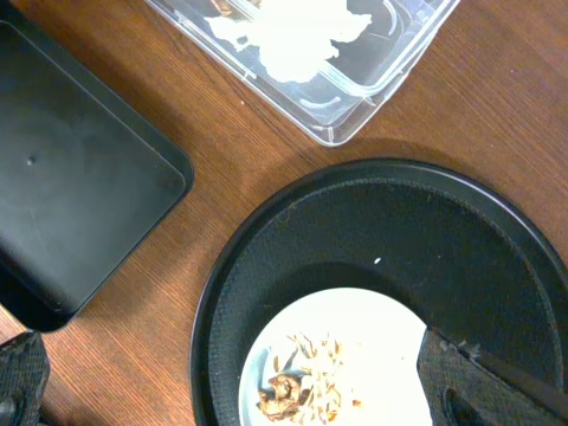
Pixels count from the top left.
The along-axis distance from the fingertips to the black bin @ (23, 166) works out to 262 millimeters.
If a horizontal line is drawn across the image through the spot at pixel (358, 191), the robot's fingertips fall below it.
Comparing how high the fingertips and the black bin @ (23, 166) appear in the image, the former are lower.
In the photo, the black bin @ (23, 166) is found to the left of the gripper.
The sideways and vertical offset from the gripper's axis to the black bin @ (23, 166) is 195 millimeters to the left and 42 millimeters down.
